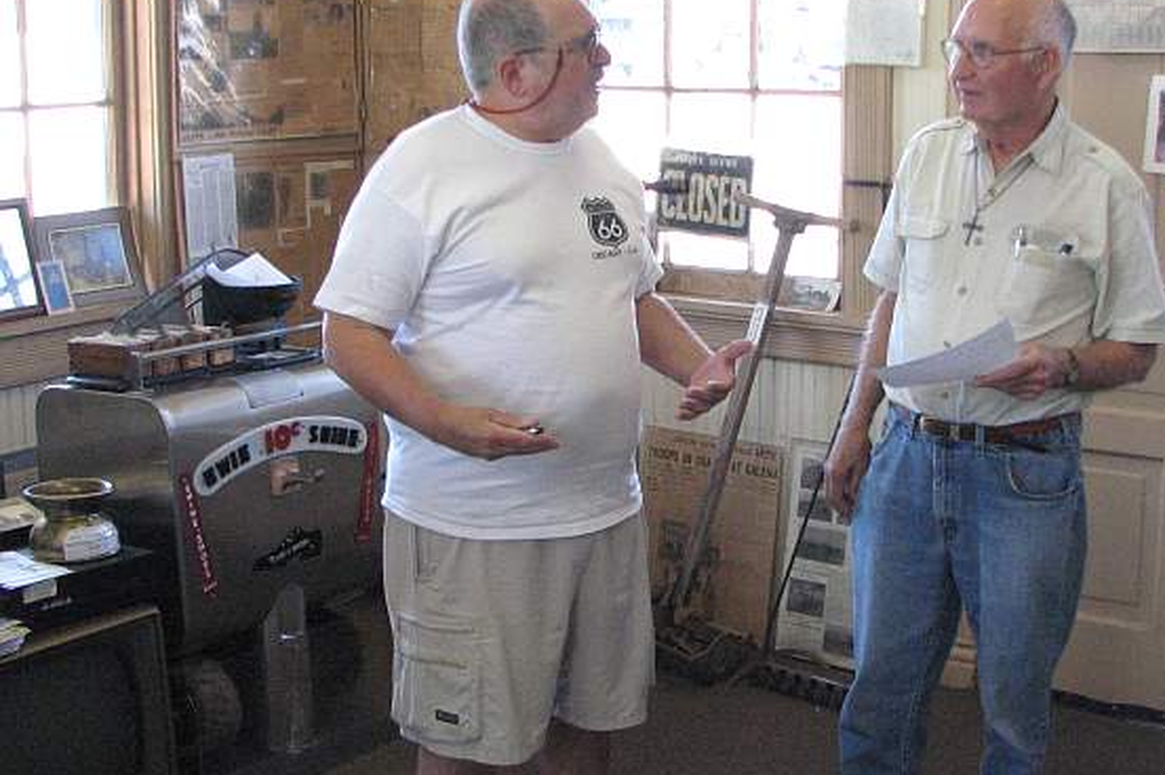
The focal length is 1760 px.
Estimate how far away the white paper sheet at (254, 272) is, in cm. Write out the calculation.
Edge pixels: (207, 275), (284, 272)
True span: about 16.1 cm
Apparent span = sqrt((284 - 207)^2 + (275 - 272)^2) = 77 px
Distance = focal length * true span / apparent span = 1760 * 16.1 / 77 = 368.0 cm
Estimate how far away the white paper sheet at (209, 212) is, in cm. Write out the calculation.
Edge pixels: (197, 154), (202, 257)
True span: about 24.6 cm
Apparent span = sqrt((202 - 197)^2 + (257 - 154)^2) = 103 px
Distance = focal length * true span / apparent span = 1760 * 24.6 / 103 = 420.3 cm
